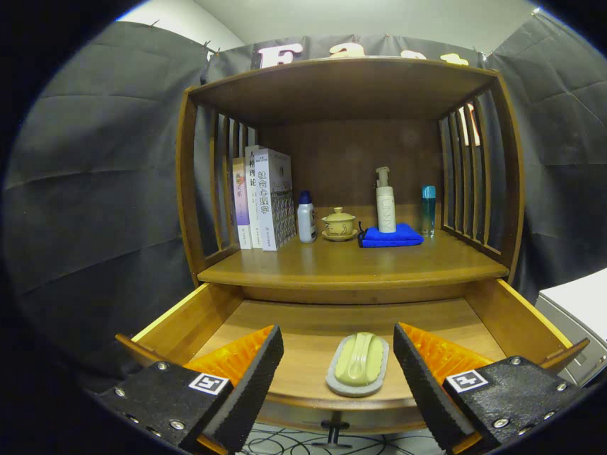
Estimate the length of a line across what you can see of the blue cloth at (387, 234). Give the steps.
Actual span ≈ 12.4 cm
Endpoints: (364, 236), (419, 233)
Span in pixels = √((419 - 364)² + (236 - 233)²) = 55 px
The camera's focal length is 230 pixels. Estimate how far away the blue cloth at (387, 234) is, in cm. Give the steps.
Distance from the camera = focal length · actual span / span in pixels = 230 · 12.4 / 55 = 51.9 cm
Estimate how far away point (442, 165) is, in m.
0.580
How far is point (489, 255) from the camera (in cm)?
36.0
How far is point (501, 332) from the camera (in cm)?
25.5
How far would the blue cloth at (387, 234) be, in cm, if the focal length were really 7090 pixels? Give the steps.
Distance from the camera = focal length · actual span / span in pixels = 7090 · 12.4 / 55 = 1598.5 cm
